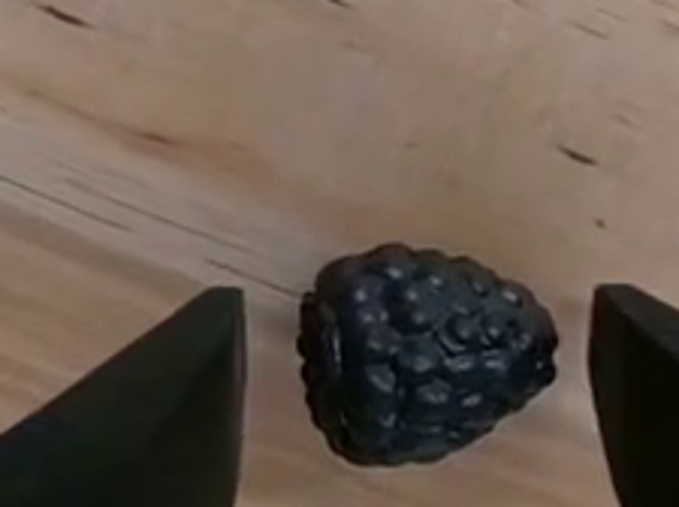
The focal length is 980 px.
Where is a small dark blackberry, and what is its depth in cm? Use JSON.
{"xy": [423, 333], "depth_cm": 9.8}
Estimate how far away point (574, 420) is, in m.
0.12
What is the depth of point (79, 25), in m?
0.10
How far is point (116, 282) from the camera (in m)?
0.12
